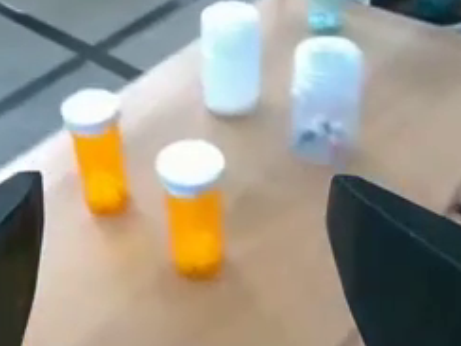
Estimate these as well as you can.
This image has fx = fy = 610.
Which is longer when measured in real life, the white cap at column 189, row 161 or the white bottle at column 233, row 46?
the white bottle

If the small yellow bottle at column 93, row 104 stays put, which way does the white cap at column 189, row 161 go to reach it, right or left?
left

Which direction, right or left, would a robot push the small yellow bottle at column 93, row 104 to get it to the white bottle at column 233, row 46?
right

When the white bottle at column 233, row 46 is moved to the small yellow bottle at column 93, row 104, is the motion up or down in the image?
down

